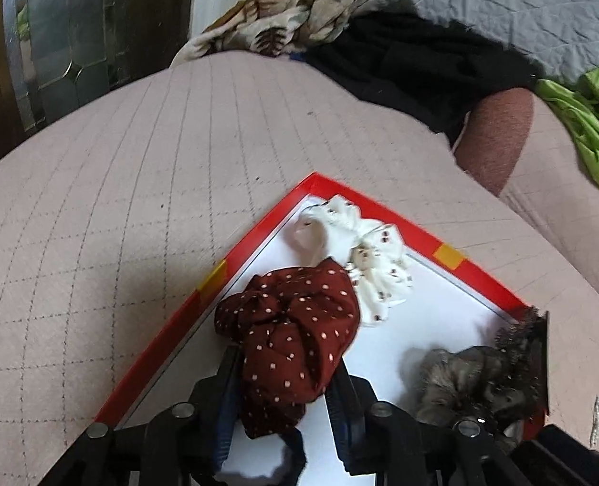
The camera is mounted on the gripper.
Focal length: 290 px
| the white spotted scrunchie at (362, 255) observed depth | 0.186 metres |
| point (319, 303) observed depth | 0.119 metres |
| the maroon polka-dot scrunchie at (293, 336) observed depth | 0.104 metres |
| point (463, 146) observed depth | 0.465 metres |
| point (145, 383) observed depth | 0.121 metres |
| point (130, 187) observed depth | 0.228 metres |
